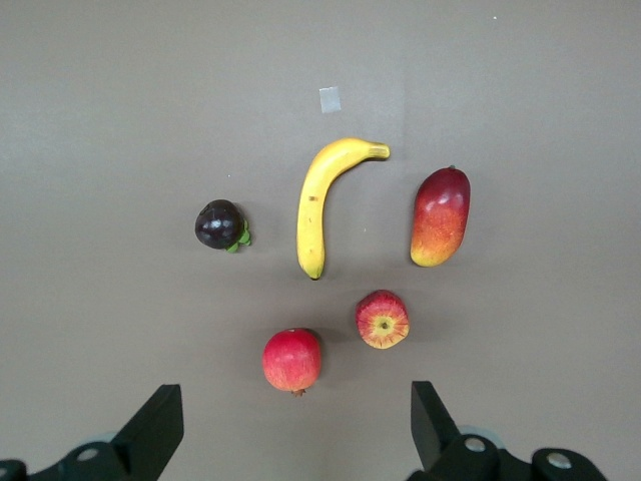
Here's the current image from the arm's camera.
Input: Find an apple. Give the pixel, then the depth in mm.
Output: (x=382, y=319), 465 mm
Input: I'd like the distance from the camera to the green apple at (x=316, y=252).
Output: I don't see the green apple anywhere in the frame.
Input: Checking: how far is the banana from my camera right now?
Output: About 470 mm
